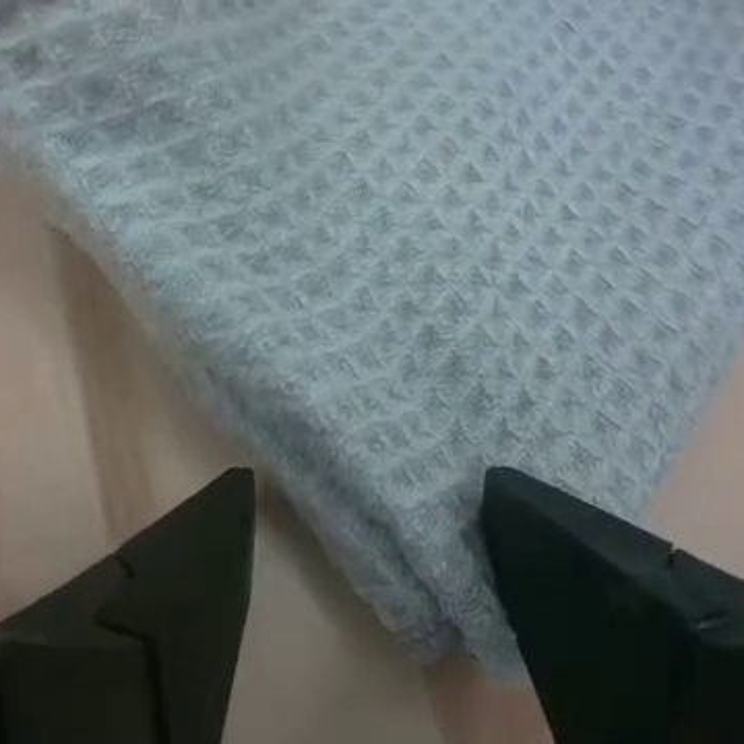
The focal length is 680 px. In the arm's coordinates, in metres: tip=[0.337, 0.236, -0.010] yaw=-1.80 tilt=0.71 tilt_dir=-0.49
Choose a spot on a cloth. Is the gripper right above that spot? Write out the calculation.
Cloth: at (449, 207)
Going straight down, the gripper lands at: (369, 490)
Error right in the picture: about 0.020 m
Error up in the picture: about 0.057 m
Picture right, in the arm's axes = (cos(yaw), sin(yaw)) = (cos(-1.80), sin(-1.80)) = (-0.227, -0.974)
Picture up, in the arm's axes = (-sin(yaw), cos(yaw)) = (0.974, -0.227)
Move = error right * picture right + error up * picture up = 0.020 * (-0.227, -0.974) + 0.057 * (0.974, -0.227) = (0.051, -0.032) m
Goal = tip + move = (0.337, 0.236) + (0.051, -0.032) = (0.388, 0.204) m
Distance to move = sqrt(0.051^2 + (-0.032)^2) = 0.060 m
Lined up (within 0.02 m)? 0.060 >= 0.02, so no
